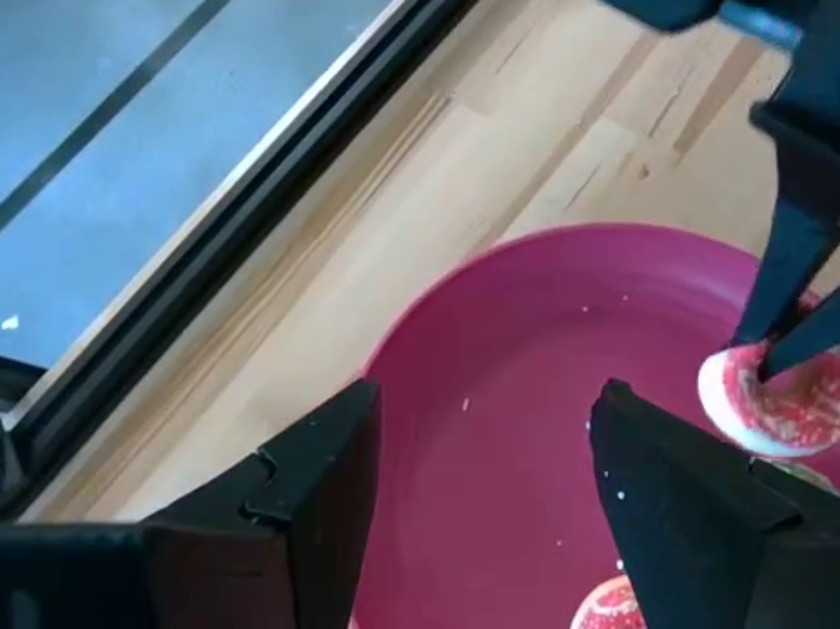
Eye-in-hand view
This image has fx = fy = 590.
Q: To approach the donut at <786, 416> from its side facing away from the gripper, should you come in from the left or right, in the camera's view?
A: right
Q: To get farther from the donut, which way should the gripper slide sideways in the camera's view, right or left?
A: left
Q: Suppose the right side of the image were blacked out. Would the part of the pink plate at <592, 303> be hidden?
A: yes
